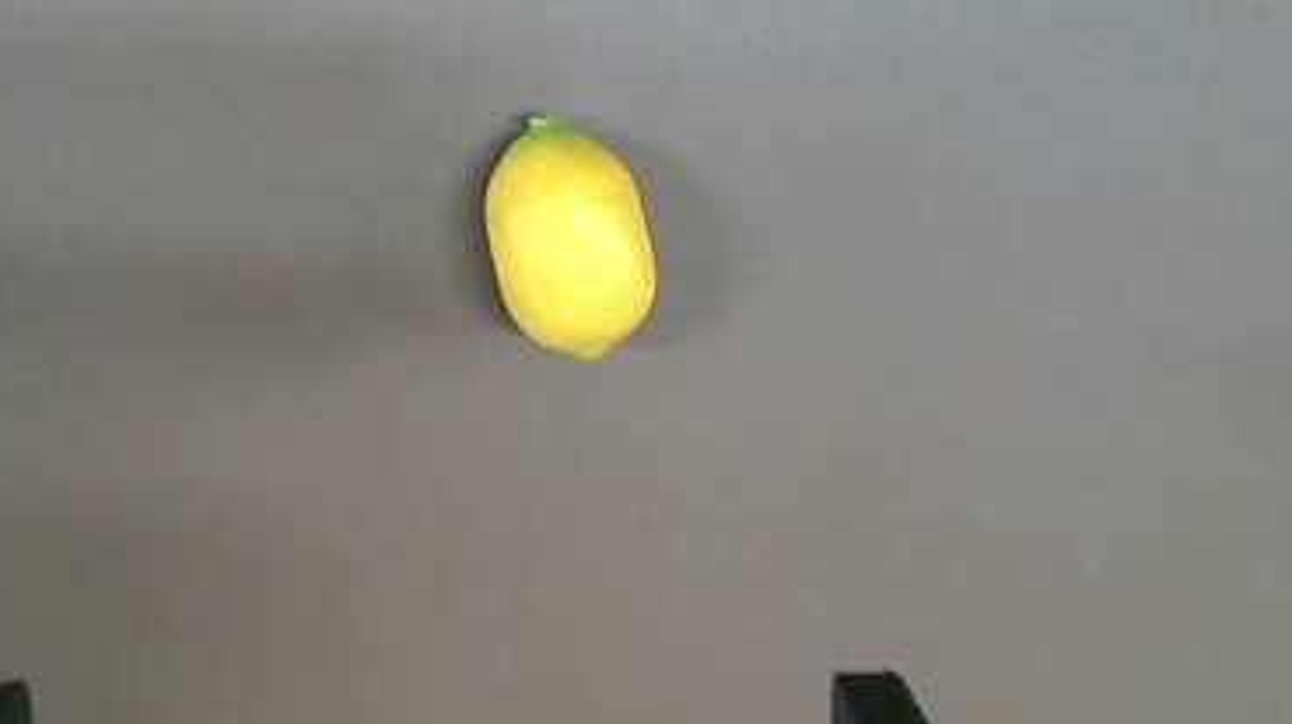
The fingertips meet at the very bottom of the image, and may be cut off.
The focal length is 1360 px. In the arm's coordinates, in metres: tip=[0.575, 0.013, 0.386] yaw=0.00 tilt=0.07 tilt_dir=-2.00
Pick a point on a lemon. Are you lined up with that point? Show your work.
Lemon: pixel (568, 239)
Going straight down, the gripper lands at: (514, 200)
Error right in the picture ≈ 0.019 m
Error up in the picture ≈ -0.013 m
Picture right, in the arm's axes = (cos(yaw), sin(yaw)) = (cos(0.00), sin(0.00)) = (1.000, 0.000)
Picture up, in the arm's axes = (-sin(yaw), cos(yaw)) = (0.000, 1.000)
Move = error right × picture right + error up × picture up = 0.019 × (1.000, 0.000) + (-0.013) × (0.000, 1.000) = (0.019, -0.013) m
Target = tip + move = (0.575, 0.013) + (0.019, -0.013) = (0.594, 0.000) m
Distance to move = √(0.019² + (-0.013)²) = 0.023 m
Lined up (within 0.02 m)? 0.023 ≥ 0.02, so no
